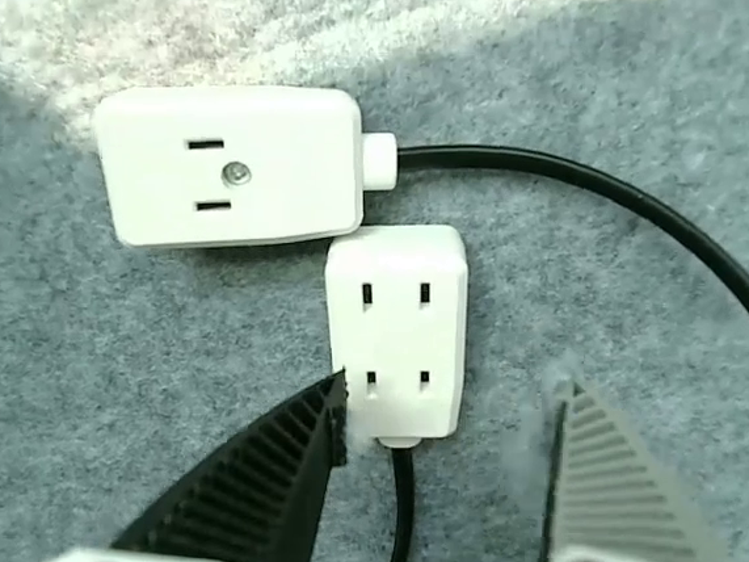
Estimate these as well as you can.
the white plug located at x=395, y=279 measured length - 0.055 meters.
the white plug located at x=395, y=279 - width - 0.030 meters.
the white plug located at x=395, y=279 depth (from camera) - 0.124 meters.
